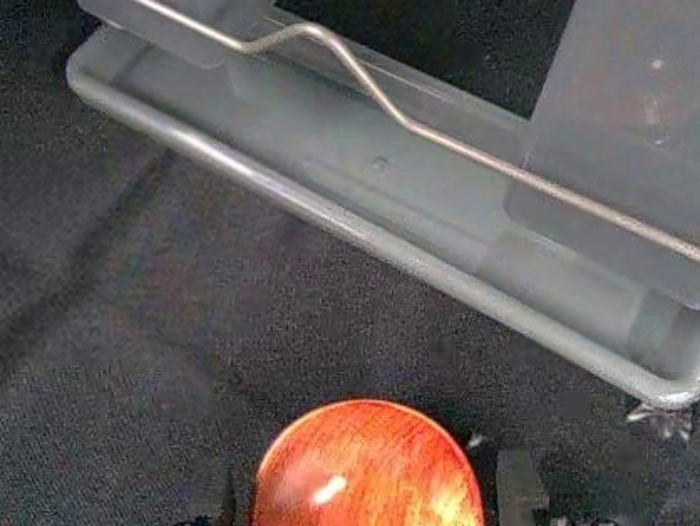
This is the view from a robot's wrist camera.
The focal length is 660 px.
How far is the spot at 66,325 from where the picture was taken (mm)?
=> Roughly 217 mm.
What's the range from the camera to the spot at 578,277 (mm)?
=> Roughly 208 mm.
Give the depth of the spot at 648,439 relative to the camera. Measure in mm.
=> Roughly 202 mm.
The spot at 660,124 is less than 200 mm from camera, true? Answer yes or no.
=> Yes.
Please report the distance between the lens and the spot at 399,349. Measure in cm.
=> Roughly 21.4 cm.
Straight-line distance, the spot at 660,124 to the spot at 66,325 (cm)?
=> Roughly 18.5 cm.
